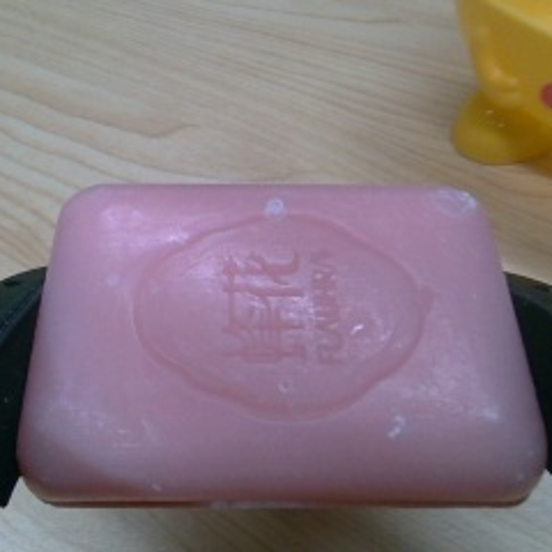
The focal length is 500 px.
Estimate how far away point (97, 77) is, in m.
0.221
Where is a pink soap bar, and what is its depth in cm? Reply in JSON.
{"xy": [279, 359], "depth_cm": 7.0}
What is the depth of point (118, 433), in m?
0.067
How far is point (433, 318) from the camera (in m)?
0.073
